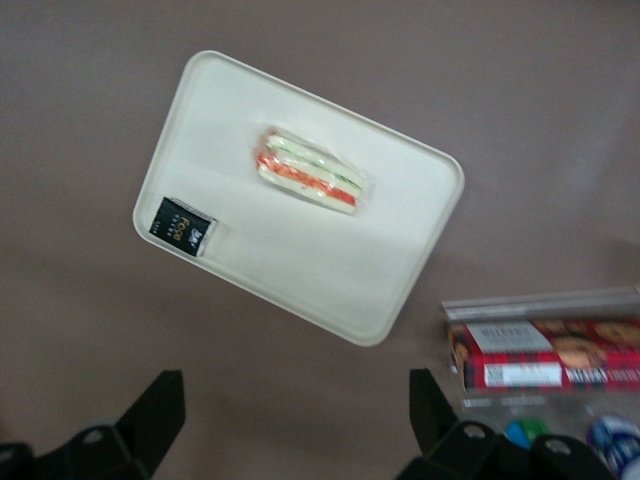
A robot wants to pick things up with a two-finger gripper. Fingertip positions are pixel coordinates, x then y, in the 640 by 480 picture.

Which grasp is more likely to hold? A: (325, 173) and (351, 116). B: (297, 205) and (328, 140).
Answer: B

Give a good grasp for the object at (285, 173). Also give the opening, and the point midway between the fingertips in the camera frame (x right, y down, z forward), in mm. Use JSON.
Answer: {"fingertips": [[298, 202], [327, 145]], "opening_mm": 74, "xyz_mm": [-13, -77, 447]}

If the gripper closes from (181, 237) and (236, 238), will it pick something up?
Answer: No

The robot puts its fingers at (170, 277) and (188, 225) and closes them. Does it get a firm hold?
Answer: No

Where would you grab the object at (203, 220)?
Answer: [[176, 249], [197, 201]]

